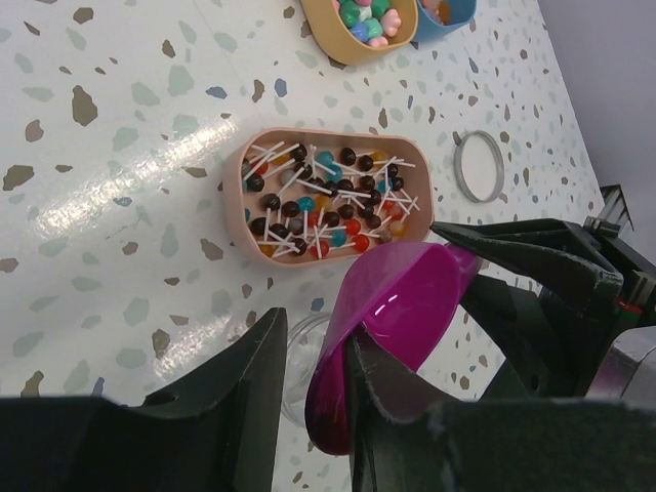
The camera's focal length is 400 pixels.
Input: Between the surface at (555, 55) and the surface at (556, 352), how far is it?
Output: approx 58.3 cm
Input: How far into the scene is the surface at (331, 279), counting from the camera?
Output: I'd estimate 35.9 cm.
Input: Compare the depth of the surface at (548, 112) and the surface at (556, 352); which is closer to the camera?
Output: The surface at (556, 352), it seems.
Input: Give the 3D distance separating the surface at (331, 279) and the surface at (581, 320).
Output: Just about 20.8 cm.
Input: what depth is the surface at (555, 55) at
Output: It's 60.7 cm away.
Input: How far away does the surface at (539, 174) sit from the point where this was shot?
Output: 56.6 cm, roughly.
